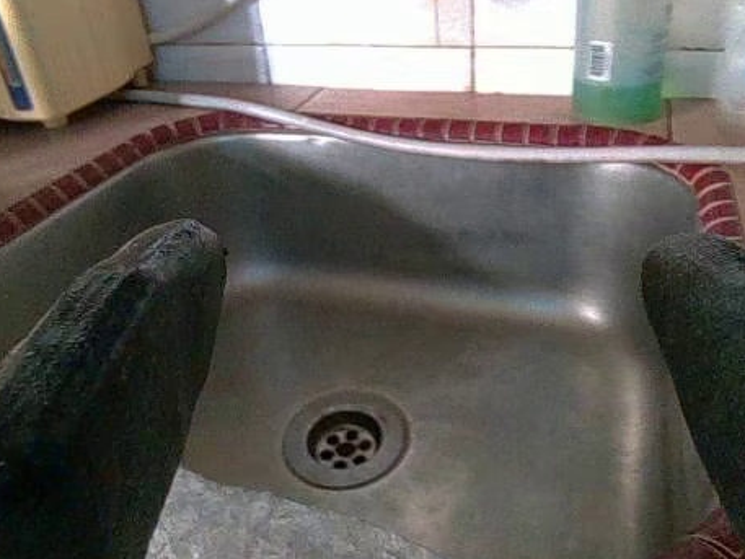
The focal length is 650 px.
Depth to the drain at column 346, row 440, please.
44.8 cm
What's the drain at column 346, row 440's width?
8.5 cm
